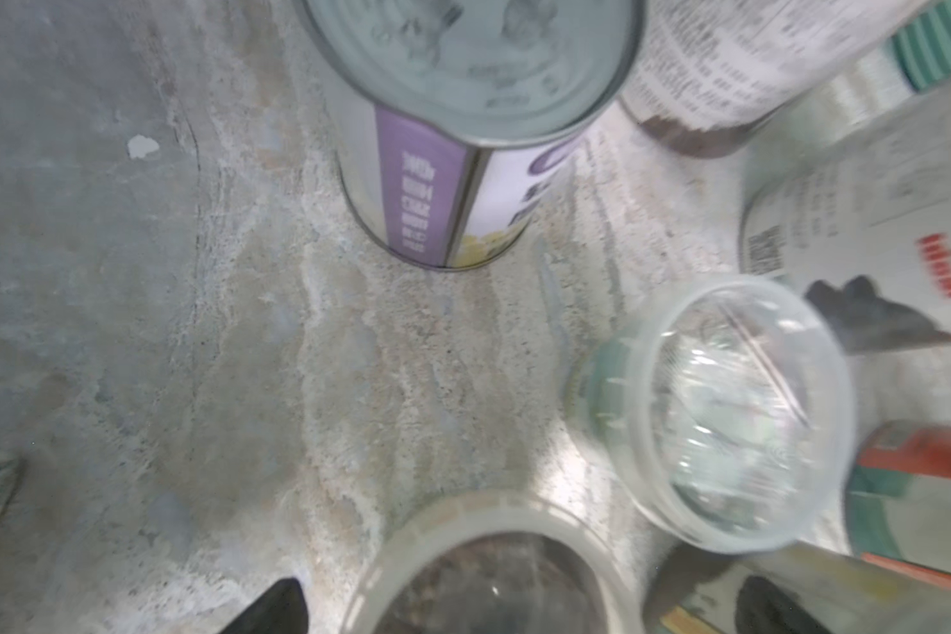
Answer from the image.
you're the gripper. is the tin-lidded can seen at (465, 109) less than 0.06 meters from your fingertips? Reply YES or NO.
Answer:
NO
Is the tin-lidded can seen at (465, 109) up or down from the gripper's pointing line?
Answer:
up
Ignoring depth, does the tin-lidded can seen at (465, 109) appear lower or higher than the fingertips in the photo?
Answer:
higher
